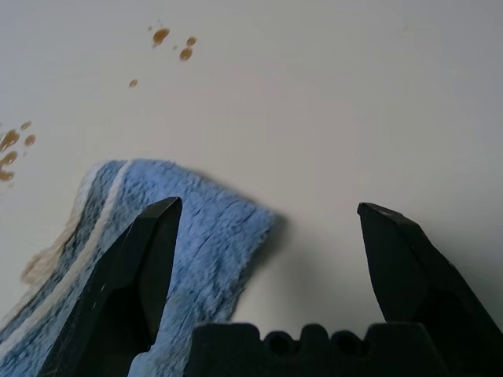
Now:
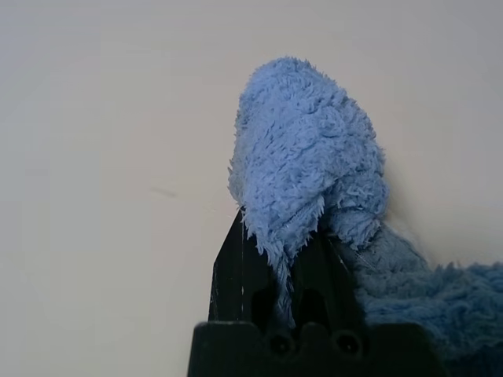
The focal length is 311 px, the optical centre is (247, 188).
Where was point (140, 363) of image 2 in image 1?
[44, 151]
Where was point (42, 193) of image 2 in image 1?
out of view
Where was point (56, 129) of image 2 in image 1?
out of view
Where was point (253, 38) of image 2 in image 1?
out of view
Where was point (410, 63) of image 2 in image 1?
out of view
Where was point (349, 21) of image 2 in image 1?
out of view
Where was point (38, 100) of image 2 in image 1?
out of view
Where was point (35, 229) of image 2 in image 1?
out of view
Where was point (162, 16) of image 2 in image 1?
out of view
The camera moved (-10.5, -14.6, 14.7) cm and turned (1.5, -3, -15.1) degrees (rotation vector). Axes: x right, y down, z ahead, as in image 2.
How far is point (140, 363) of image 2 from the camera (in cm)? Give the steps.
In image 1: (44, 151)
Lens distortion: small
With the camera's turn undone = (44, 151) rotated by (-1.5, 3, 15.1) degrees = (82, 113)
Disparity in y = 113 − 363 = -250 px
Pixels from centre = 113 − 188 = -75 px
Depth = (focal length × move down − pixels from centre × move ahead) ÷ disparity = (311 × (-14.6) − (-75) × 14.7) ÷ (-250) = (-4540.6 − (-1102.5)) ÷ (-250) = -3438.1 ÷ (-250) = 13.8 cm
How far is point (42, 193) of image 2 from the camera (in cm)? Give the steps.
In image 1: out of view, so can't triangulate
Estimated depth ≈ 20.0 cm
